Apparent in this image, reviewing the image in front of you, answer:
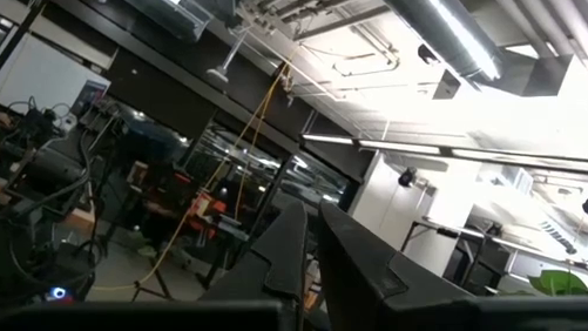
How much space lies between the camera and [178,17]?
3303 mm

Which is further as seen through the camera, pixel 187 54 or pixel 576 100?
pixel 187 54

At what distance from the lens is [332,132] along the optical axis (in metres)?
4.412

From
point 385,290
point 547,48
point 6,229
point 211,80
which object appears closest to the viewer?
point 385,290

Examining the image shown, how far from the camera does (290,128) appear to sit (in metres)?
4.153

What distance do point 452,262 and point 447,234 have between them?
0.831ft

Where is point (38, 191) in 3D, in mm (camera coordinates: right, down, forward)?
(-301, 31, 438)

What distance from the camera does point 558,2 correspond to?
1813mm

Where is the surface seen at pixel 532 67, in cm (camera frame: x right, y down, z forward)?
(134.6, -55.4, 218.0)

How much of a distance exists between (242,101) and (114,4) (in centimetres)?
142.0

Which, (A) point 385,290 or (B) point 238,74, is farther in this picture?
(B) point 238,74

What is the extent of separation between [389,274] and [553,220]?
3.969 m

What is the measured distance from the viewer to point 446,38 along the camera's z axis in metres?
2.010

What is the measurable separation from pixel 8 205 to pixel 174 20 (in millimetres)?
3293

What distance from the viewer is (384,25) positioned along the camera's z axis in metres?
2.750

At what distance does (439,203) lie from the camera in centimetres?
387.6

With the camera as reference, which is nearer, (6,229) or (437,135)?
(6,229)

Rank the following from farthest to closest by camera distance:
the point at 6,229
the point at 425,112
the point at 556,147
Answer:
the point at 425,112
the point at 556,147
the point at 6,229

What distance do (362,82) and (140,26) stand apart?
6.703ft

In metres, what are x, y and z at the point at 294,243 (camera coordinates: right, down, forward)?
(0.000, 0.016, 0.078)

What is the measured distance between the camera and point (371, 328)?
0.209 ft

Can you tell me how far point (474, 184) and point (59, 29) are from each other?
3961mm

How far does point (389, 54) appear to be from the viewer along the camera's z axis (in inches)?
117.20
